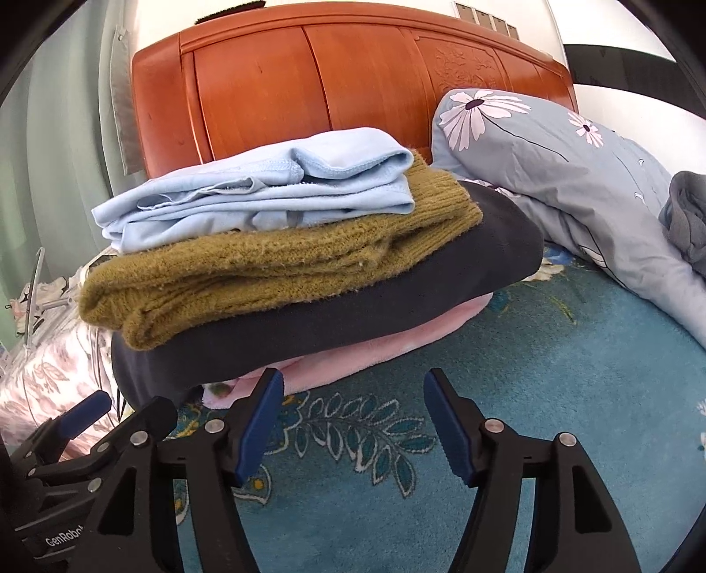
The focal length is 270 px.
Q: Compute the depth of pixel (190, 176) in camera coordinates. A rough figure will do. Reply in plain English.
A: Somewhere near 0.13 m.
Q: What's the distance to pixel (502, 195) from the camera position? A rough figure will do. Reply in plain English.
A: I'd say 0.21 m.
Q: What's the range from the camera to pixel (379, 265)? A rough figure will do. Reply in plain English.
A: Depth: 0.16 m.
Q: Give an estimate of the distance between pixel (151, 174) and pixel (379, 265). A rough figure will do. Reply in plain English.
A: Just about 0.59 m.
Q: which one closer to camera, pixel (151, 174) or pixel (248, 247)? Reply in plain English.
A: The nearer one is pixel (248, 247).
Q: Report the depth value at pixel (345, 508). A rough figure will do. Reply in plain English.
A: Estimated at 0.13 m.
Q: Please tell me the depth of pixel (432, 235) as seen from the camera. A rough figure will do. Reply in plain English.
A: 0.17 m, roughly.
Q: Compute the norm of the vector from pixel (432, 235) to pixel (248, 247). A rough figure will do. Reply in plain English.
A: Close to 0.12 m.
